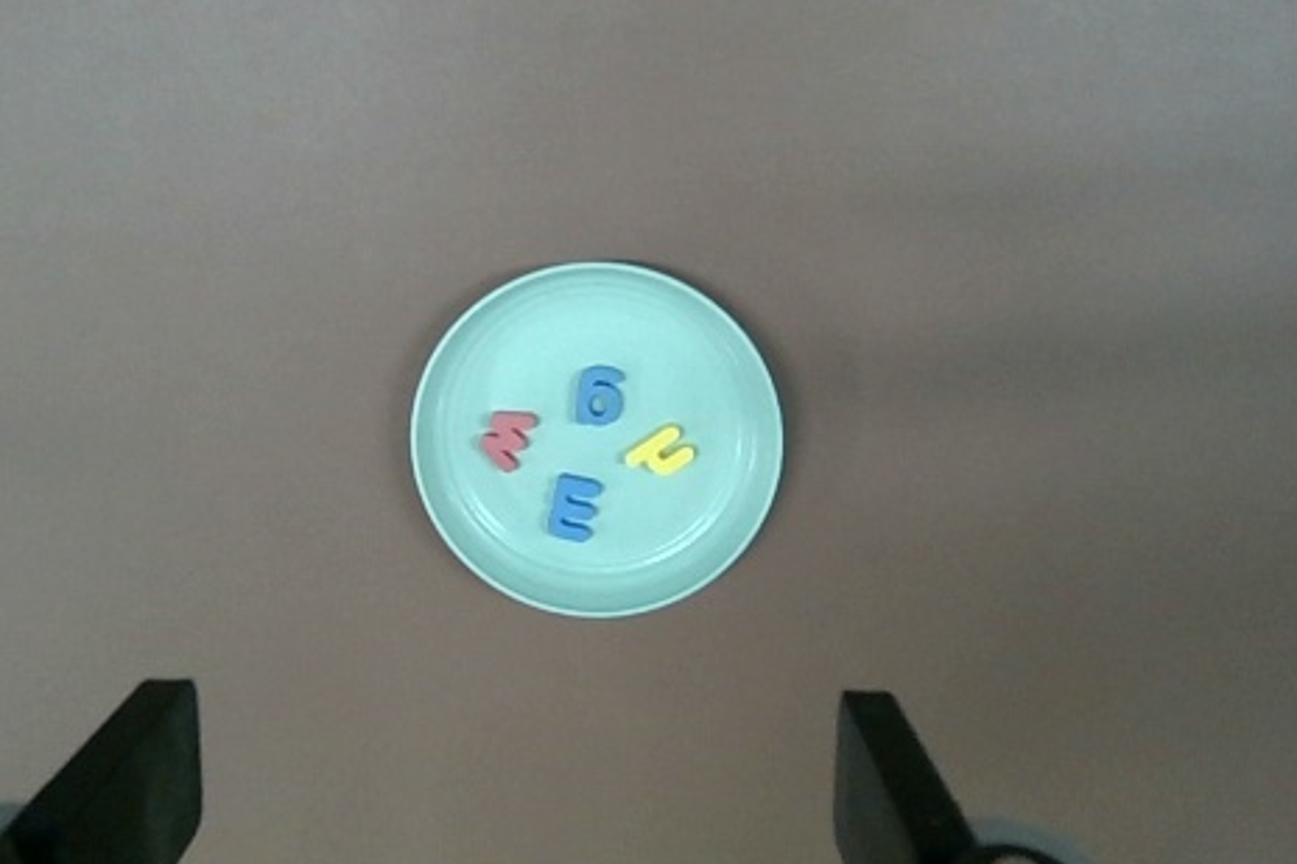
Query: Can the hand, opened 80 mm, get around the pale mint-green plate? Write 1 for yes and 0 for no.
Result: 0
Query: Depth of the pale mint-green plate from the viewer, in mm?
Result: It's roughly 613 mm from the lens.
